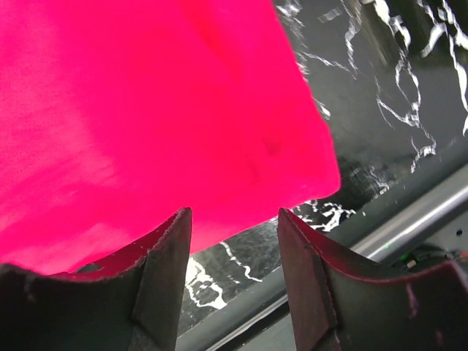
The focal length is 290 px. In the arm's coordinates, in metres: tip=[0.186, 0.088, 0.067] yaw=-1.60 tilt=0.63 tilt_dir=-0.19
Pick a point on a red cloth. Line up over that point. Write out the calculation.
Red cloth: at (145, 109)
Spot straight below the gripper: (228, 196)
Error right in the picture: about -0.051 m
Error up in the picture: about 0.054 m
Picture right, in the arm's axes = (cos(yaw), sin(yaw)) = (cos(-1.60), sin(-1.60)) = (-0.029, -1.000)
Picture up, in the arm's axes = (-sin(yaw), cos(yaw)) = (1.000, -0.029)
Move = error right * picture right + error up * picture up = -0.051 * (-0.029, -1.000) + 0.054 * (1.000, -0.029) = (0.055, 0.049) m
New position = tip + move = (0.186, 0.088) + (0.055, 0.049) = (0.241, 0.137) m
Distance to move = sqrt(0.055^2 + 0.049^2) = 0.074 m
Already lined up (within 0.02 m)? 0.074 >= 0.02, so no
